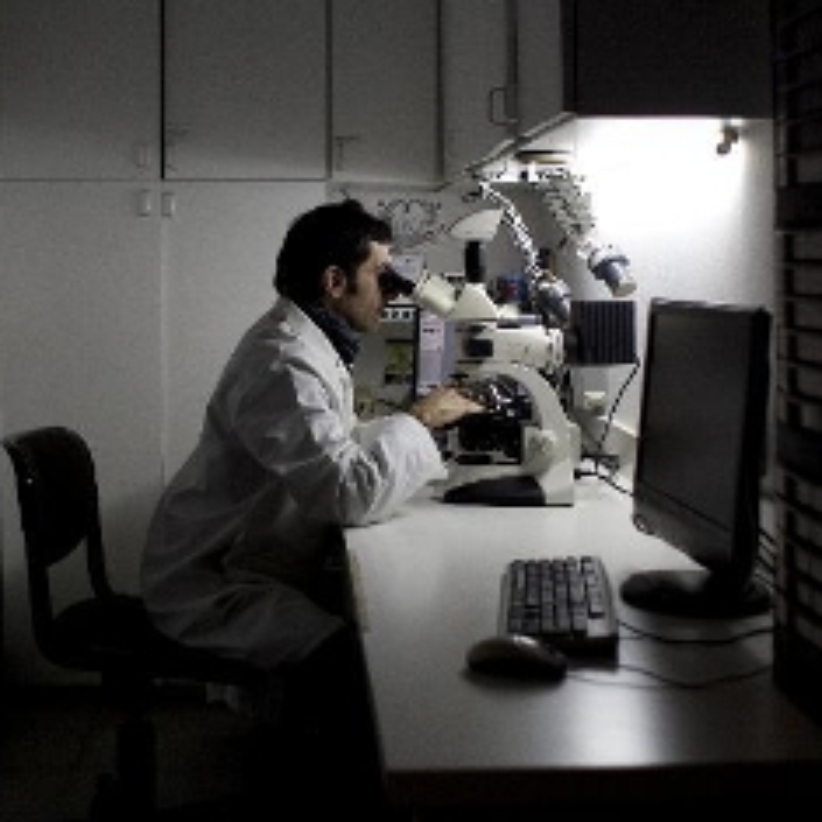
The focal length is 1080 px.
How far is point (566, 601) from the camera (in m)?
1.365
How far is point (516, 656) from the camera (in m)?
1.203
